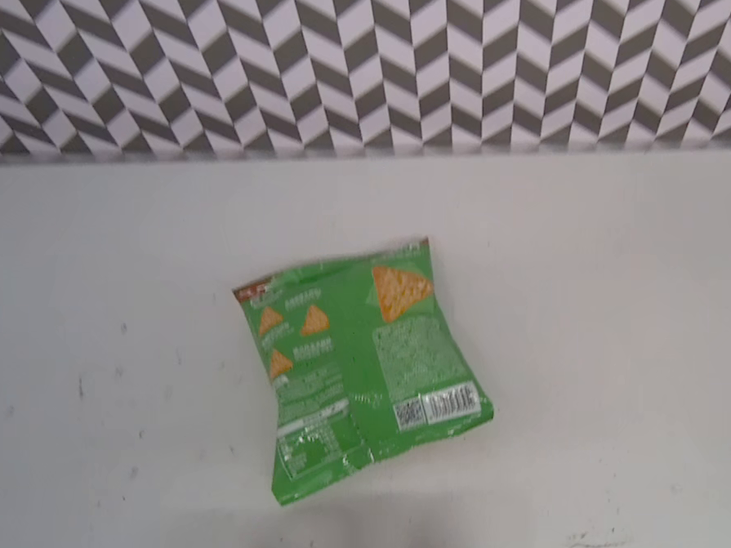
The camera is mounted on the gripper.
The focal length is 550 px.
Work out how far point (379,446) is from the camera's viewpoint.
I'd estimate 31.3 centimeters.
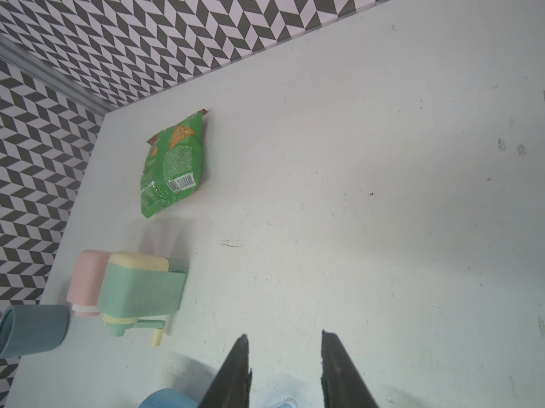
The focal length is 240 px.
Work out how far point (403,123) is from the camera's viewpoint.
I'd estimate 24.1 centimeters.
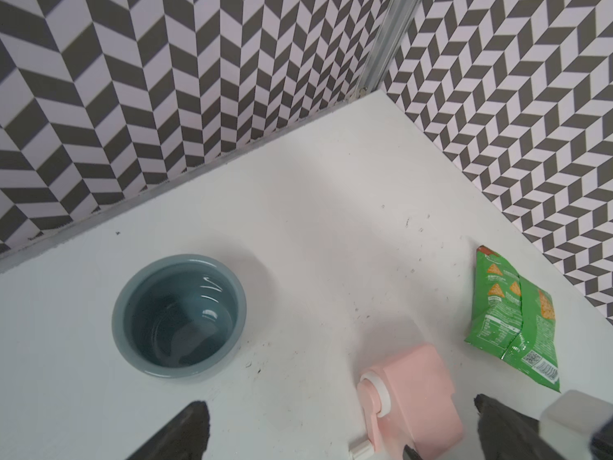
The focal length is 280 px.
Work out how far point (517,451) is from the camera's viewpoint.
I'd estimate 6.5 centimeters.
